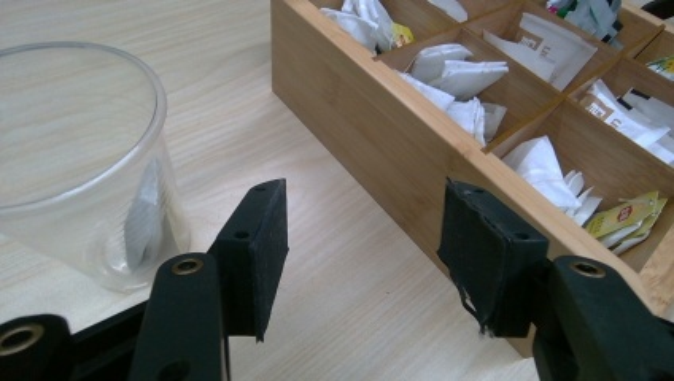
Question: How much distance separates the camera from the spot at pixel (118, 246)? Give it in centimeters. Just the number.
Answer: 12.4

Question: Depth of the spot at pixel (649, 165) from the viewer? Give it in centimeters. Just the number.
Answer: 15.9

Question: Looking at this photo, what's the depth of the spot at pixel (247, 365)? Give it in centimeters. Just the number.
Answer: 15.6

